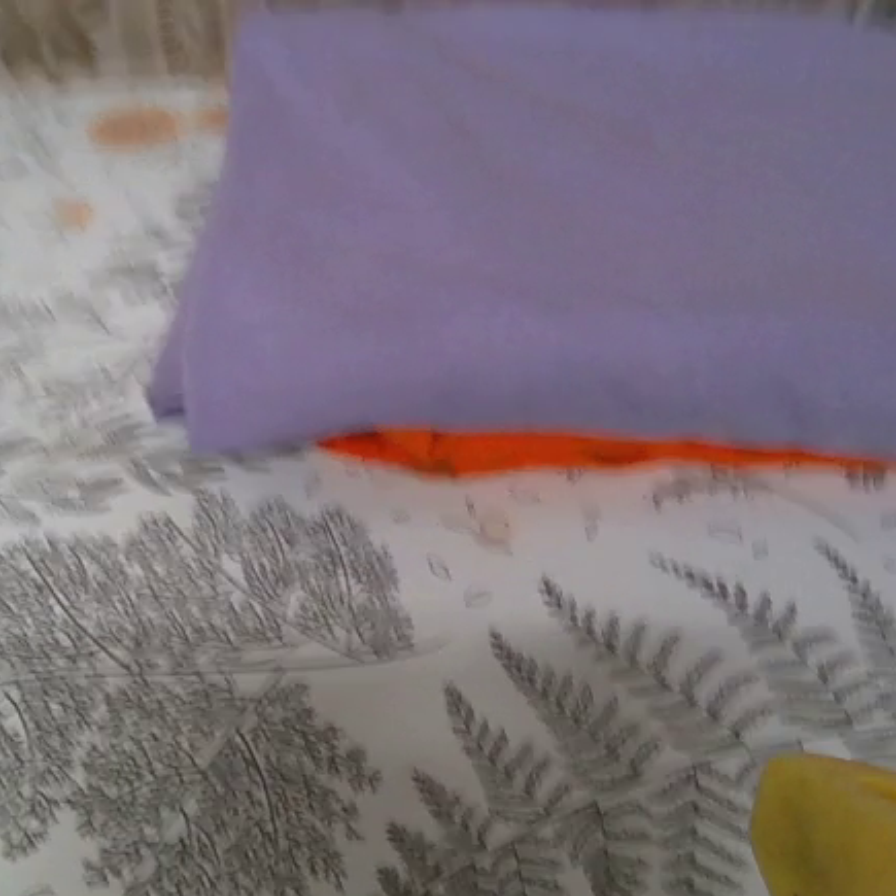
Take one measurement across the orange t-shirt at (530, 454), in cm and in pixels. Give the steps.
True span ≈ 14.1 cm
Edge pixels: (328, 451), (880, 460)
Span in the image = sqrt((880 - 328)^2 + (460 - 451)^2) = 552 px
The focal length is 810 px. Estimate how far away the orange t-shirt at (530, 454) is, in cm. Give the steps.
Depth = focal length * true span / span in the image = 810 * 14.1 / 552 = 20.7 cm
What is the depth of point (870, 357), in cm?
18.7
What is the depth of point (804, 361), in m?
0.187
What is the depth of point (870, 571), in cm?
19.8
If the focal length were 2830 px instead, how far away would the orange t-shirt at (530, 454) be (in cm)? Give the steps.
Depth = focal length * true span / span in the image = 2830 * 14.1 / 552 = 72.3 cm
